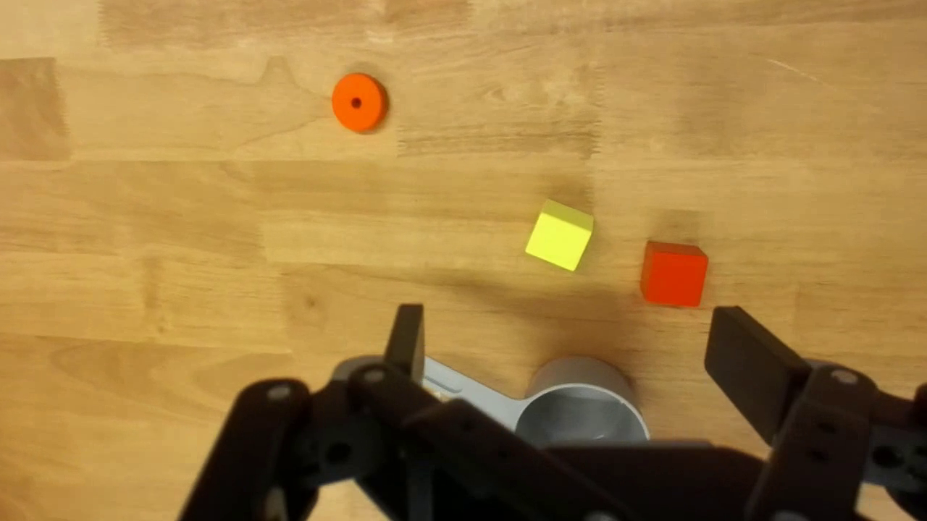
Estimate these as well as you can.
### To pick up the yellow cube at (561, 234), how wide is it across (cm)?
3.4 centimeters

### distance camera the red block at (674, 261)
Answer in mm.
321 millimeters

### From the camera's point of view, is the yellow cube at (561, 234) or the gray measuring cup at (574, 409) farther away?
the gray measuring cup

